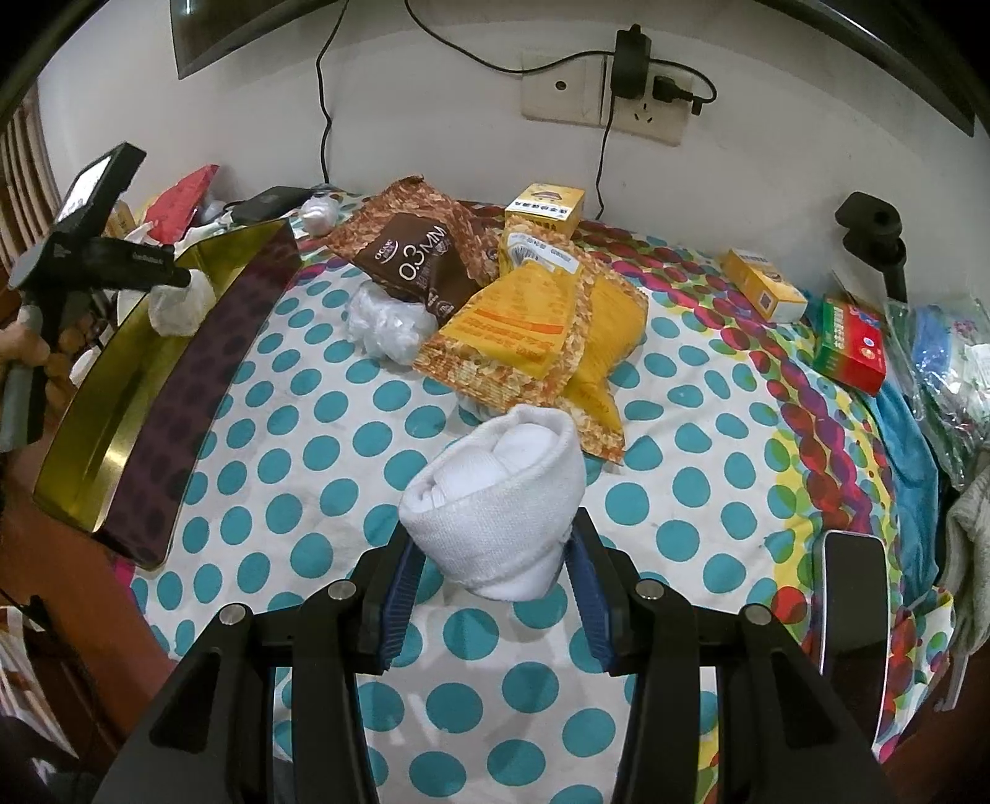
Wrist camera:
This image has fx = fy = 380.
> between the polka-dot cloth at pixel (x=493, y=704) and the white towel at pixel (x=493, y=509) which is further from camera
It's the polka-dot cloth.
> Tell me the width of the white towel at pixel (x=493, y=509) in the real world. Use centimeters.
Best guess: 4.5 cm.
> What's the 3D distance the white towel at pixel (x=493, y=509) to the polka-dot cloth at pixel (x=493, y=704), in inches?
Best guess: 4.2 in.
